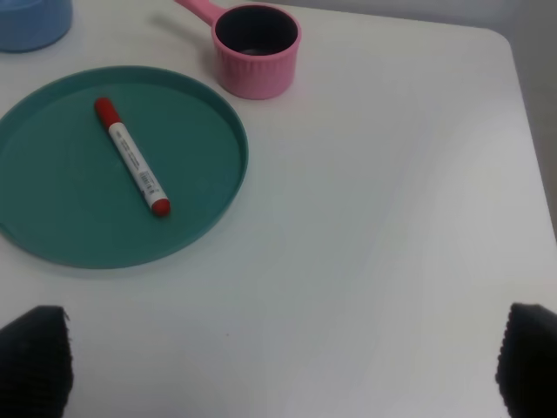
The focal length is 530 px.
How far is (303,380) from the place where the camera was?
382mm

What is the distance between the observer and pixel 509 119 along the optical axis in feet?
1.909

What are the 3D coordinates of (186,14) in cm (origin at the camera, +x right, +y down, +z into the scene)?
(-11.2, -23.3, 63.7)

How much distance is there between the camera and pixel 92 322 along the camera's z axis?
393 mm

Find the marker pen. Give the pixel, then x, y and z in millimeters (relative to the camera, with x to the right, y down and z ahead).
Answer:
(131, 157), at (-131, -46, 469)

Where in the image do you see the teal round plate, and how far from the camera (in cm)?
[210,186], 47.8 cm

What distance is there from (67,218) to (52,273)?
0.051 m

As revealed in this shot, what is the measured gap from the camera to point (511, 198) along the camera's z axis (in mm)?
511

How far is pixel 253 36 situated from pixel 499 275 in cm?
34.5

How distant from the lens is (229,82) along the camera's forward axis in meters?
0.549

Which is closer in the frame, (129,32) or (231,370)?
(231,370)

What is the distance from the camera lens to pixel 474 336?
0.417 meters

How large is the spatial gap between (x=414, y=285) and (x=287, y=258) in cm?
10.7

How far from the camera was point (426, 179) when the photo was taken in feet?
1.689

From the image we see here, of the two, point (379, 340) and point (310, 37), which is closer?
point (379, 340)

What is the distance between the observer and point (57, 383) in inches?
4.39

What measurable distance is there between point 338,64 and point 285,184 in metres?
0.196

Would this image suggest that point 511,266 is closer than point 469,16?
Yes

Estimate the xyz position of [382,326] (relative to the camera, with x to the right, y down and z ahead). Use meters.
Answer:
(0.079, 0.092, 0.414)
